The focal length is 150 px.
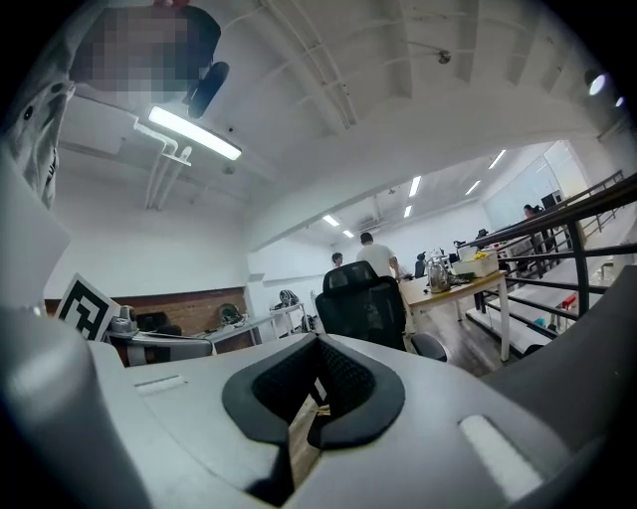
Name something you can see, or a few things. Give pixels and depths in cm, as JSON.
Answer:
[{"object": "chair", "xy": [357, 299], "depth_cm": 86.8}]

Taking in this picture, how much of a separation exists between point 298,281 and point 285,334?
1.691m

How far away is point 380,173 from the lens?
1926 mm

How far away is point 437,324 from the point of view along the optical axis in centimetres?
179.2

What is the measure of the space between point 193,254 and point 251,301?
1396mm

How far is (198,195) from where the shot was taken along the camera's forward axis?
2167 mm

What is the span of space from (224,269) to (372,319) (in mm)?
2758

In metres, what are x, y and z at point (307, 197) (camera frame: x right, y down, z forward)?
(-0.201, -1.047, 2.439)

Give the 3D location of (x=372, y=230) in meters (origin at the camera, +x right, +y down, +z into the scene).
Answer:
(2.117, -1.152, 5.717)

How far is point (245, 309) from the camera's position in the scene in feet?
9.379

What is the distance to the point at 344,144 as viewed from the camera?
84.31 inches

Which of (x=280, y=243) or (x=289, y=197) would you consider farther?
(x=280, y=243)

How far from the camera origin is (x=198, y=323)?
198.7 centimetres

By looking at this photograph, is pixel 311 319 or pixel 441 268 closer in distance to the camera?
pixel 441 268

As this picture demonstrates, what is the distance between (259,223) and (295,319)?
8.690 feet

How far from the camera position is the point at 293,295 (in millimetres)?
3552

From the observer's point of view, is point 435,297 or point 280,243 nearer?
point 435,297

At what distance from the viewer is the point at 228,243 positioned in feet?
9.206
